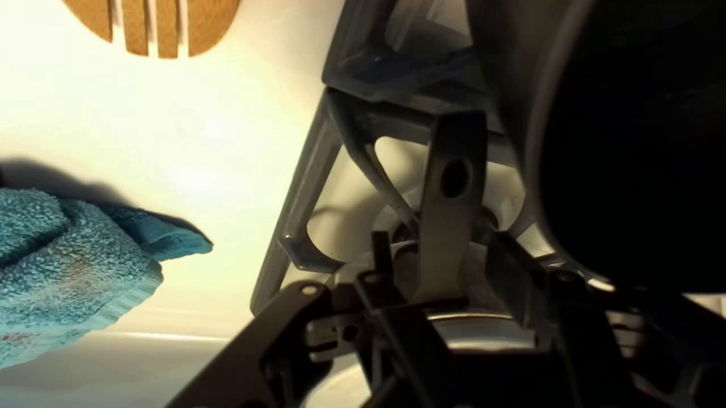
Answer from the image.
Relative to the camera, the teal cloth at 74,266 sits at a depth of 201 mm.
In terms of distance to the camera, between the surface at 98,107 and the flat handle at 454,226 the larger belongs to the surface at 98,107.
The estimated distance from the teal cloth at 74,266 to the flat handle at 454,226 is 181 mm.
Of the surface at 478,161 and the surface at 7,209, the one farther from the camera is the surface at 7,209.
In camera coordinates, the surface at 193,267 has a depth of 292 mm.
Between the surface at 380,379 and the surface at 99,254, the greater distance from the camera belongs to the surface at 99,254.
